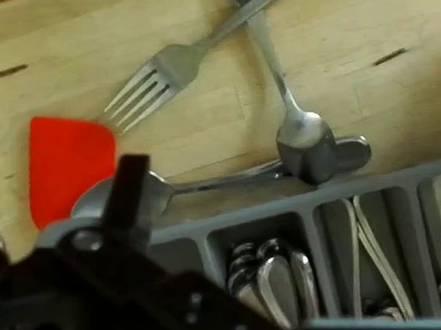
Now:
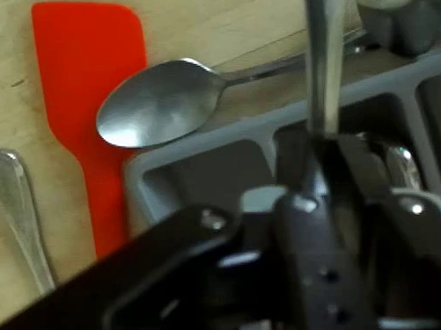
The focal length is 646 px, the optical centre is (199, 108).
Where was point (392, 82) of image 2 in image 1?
[297, 203]
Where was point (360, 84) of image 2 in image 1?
[274, 203]
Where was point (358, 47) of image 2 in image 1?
[277, 173]
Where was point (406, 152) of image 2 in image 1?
[304, 257]
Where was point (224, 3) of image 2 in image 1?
[179, 131]
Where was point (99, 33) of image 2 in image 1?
[81, 144]
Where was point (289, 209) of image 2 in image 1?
on the gripper
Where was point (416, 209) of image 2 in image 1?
on the gripper
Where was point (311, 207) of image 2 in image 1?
on the gripper
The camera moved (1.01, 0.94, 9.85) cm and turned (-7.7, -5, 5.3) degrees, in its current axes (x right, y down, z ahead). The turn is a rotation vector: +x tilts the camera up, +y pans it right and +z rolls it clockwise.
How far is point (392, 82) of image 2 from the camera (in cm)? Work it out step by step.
Same point in image 1: (297, 203)
Lens distortion: small
Corrected for the turn = (297, 203) rotated by (7.7, 5, -5.3) degrees = (359, 104)
Parallax in x = 359 − 392 = -33 px
Pixels from centre = 359 − 199 = 160 px
Depth = (focal length × move right − pixels from centre × move ahead) ÷ parallax = (646 × 1.01 − 160 × 9.85) ÷ (-33) = (652.46 − 1576) ÷ (-33) = -923.54 ÷ (-33) = 28.0 cm
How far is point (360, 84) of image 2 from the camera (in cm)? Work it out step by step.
Same point in image 1: (274, 203)
Lens distortion: small
Corrected for the turn = (274, 203) rotated by (7.7, 5, -5.3) degrees = (335, 106)
Parallax in x = 335 − 360 = -25 px
Pixels from centre = 335 − 199 = 136 px
Depth = (focal length × move right − pixels from centre × move ahead) ÷ parallax = (646 × 1.01 − 136 × 9.85) ÷ (-25) = (652.46 − 1339.6) ÷ (-25) = -687.14 ÷ (-25) = 27.5 cm
